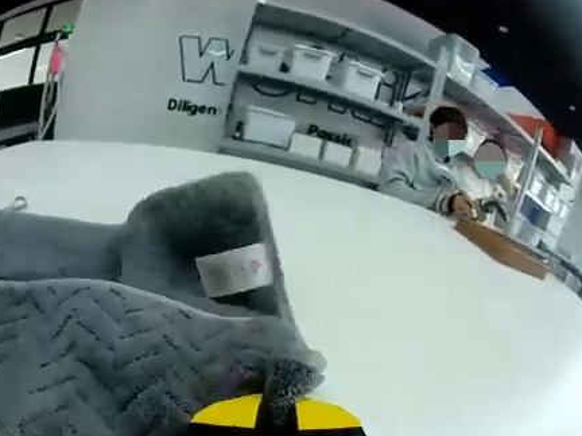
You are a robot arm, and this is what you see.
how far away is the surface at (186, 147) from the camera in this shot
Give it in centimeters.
The surface at (186, 147) has a depth from the camera of 245.1 cm.
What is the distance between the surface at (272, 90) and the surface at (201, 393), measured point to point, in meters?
The Euclidean distance from the surface at (272, 90) to the surface at (201, 393) measures 2.600 m.
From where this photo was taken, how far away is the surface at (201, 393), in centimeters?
From the viewpoint of this photo, the surface at (201, 393) is 10.7 cm away.
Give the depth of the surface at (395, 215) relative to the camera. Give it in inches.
From the lens, the surface at (395, 215) is about 27.7 in away.
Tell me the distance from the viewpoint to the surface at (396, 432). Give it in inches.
The surface at (396, 432) has a depth from the camera of 4.8 in.
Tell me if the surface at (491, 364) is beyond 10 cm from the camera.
Yes.
